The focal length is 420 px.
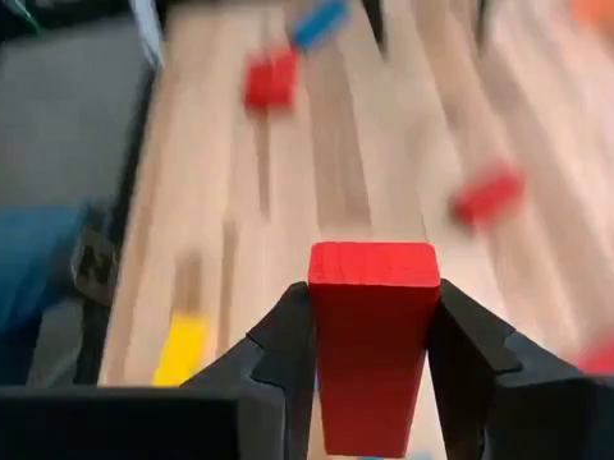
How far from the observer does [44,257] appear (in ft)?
2.434

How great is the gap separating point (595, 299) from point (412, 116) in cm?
22.7

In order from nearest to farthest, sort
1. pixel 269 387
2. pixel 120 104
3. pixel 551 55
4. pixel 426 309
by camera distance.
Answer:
pixel 269 387, pixel 426 309, pixel 551 55, pixel 120 104

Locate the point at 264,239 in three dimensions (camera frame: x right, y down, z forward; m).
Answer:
(-0.037, 0.009, 0.369)

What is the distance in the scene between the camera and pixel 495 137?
0.381 meters

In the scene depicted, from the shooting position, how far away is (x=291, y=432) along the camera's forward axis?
7.6 centimetres

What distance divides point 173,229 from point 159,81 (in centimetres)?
23.0

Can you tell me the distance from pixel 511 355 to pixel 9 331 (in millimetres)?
902

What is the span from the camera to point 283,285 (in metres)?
0.343

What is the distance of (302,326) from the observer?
8.4cm

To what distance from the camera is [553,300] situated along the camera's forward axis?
0.296m

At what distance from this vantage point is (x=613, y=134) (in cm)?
35.8

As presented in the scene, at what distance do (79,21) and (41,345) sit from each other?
601 millimetres

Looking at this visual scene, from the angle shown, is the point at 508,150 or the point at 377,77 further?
the point at 377,77

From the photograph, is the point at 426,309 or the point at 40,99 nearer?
the point at 426,309

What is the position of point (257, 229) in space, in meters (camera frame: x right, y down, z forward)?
(-0.044, 0.000, 0.376)

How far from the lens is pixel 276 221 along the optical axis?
0.377m
